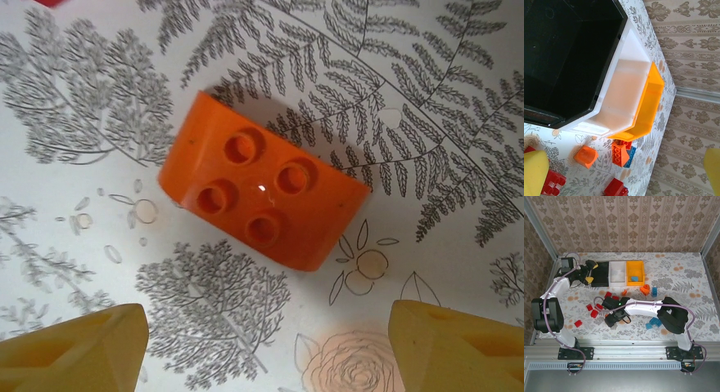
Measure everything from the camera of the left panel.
> am I lined up on the orange brick at (262,196) to within 20 mm
(Y/N)
N
> Along the approach axis only, how far from the fingertips to the orange brick at (262,196)?
12 mm
